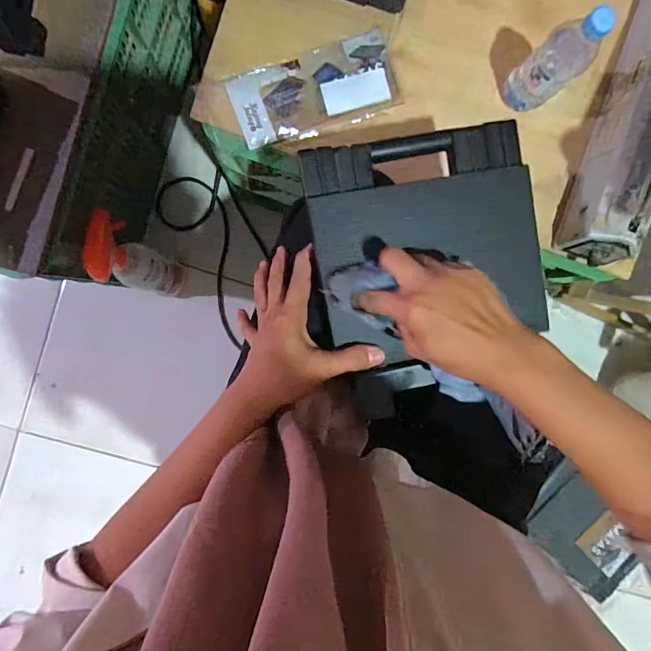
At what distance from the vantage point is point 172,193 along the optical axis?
81.9 centimetres

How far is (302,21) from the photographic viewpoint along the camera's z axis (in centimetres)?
51.9

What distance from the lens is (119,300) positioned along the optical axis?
2.866 ft

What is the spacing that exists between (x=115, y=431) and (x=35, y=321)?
0.861 feet

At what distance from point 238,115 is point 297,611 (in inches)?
19.78

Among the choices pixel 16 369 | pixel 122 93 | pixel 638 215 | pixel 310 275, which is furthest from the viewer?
pixel 16 369

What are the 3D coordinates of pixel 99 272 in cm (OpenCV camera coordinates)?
(-31.0, -7.3, 58.7)

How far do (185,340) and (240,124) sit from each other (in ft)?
1.71

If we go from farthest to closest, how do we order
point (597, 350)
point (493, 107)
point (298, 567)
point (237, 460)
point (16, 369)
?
point (597, 350)
point (16, 369)
point (493, 107)
point (237, 460)
point (298, 567)

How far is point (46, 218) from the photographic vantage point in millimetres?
507

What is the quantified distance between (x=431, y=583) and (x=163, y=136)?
801 mm

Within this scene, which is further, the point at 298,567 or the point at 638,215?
the point at 638,215

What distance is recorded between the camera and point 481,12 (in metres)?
0.53

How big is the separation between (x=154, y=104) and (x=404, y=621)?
0.77m

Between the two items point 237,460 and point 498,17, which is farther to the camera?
point 498,17

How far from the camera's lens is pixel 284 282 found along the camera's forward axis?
41.3 cm

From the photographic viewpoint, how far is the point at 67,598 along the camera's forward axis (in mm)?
285

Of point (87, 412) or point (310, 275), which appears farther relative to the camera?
point (87, 412)

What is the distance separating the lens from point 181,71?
2.487 feet

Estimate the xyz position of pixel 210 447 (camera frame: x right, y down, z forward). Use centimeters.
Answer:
(-9.0, 9.5, 33.4)

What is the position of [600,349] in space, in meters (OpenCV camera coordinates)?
(0.596, 0.053, 0.926)

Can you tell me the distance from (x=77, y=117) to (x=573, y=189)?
61.4cm

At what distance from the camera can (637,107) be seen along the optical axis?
19.64 inches
